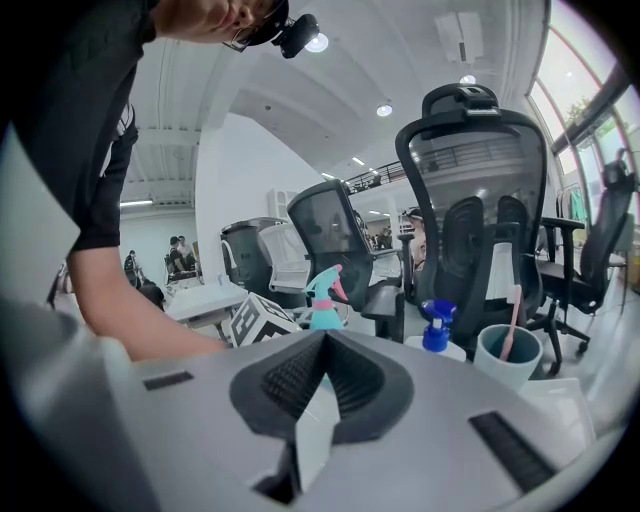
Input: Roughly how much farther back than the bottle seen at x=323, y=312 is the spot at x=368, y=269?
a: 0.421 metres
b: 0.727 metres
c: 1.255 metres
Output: a
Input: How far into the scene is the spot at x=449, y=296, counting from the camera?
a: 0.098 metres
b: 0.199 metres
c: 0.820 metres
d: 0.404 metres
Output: d
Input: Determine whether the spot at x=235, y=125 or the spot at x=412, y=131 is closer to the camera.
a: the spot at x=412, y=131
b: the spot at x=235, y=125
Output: a
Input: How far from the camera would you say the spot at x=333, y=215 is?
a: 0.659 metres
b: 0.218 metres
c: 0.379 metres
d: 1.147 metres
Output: a
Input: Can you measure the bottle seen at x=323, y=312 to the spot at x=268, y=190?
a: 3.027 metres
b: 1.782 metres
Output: a
